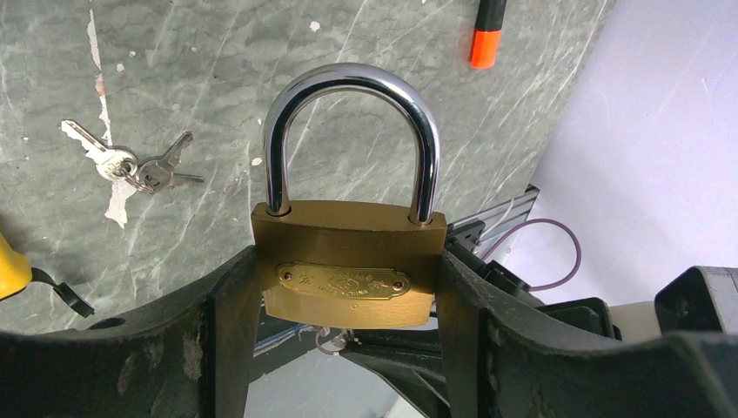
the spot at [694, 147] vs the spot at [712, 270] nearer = the spot at [712, 270]
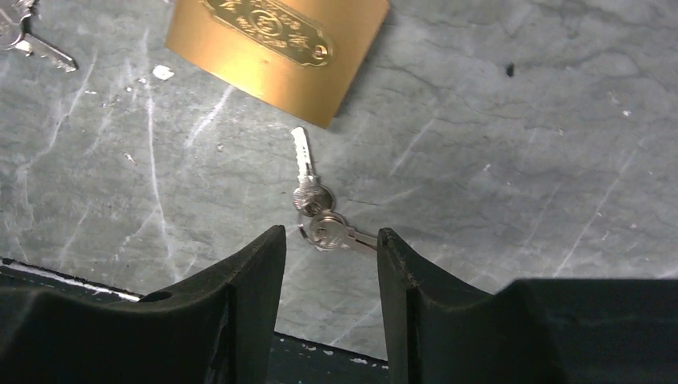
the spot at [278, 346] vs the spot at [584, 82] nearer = the spot at [584, 82]
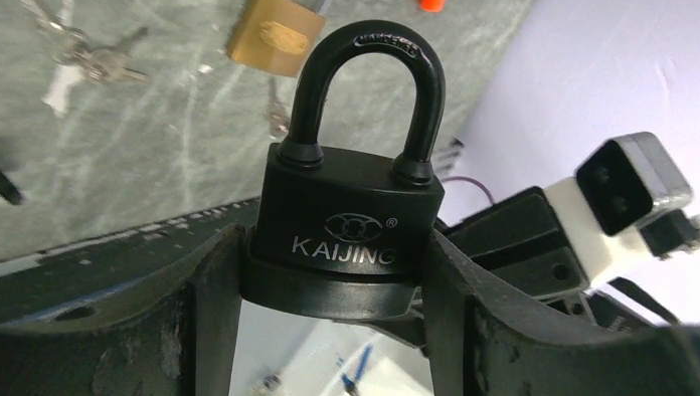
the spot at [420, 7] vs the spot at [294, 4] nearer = the spot at [294, 4]
